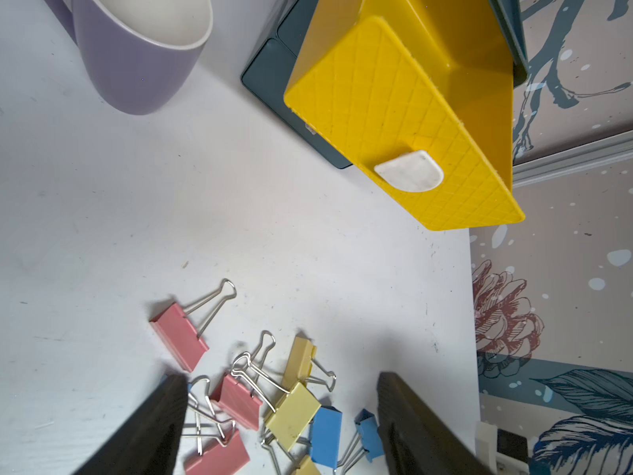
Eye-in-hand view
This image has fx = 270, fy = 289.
Question: In a camera frame with z pointing forward, is the z-offset from the purple cup to the blue clip located at x=326, y=426 negative or positive?
[A] positive
[B] negative
Answer: A

Question: If the purple cup and the blue clip located at x=326, y=426 were towed in a line straight toward the camera, would the purple cup be in front?
[A] no
[B] yes
Answer: B

Question: To open up the sideways distance to the purple cup, should the arm shift right or left as seen by the wrist camera?
[A] right
[B] left
Answer: A

Question: Is the pink clip located at x=181, y=337 closer to the image's right edge than to its left edge?
[A] no
[B] yes
Answer: A

Question: Starting a slow downward pan at the top of the picture, which would a viewer see before the other: the purple cup or the blue clip located at x=326, y=426?
[A] the blue clip
[B] the purple cup
Answer: B

Question: In the camera image, with column numbers increasing leftward, does the purple cup have a larger or smaller column number than the gripper?
[A] larger
[B] smaller
Answer: A

